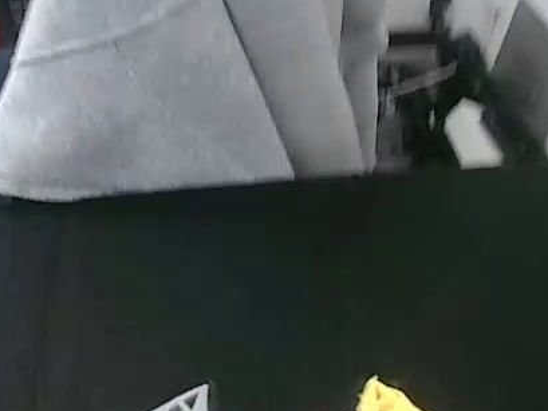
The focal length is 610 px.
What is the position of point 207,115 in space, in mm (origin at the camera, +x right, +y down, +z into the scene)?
(-39, -53, 358)

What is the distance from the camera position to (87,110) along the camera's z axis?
1.142 ft

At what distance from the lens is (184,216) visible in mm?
371

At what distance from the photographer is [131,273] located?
0.347 metres

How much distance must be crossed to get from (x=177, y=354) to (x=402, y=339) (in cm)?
12.1

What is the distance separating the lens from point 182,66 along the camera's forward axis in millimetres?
339

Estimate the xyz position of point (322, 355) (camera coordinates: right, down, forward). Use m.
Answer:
(0.026, 0.080, 0.321)

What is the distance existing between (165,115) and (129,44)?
1.76 inches

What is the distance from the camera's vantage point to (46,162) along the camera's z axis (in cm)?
36.2

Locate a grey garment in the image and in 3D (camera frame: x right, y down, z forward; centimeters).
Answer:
(184, 48), at (-4.9, -8.5, 33.4)

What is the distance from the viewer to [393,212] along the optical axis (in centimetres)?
37.4

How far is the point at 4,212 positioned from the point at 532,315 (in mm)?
313

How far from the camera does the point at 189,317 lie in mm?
331

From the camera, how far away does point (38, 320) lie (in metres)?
0.329

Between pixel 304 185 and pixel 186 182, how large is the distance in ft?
0.245
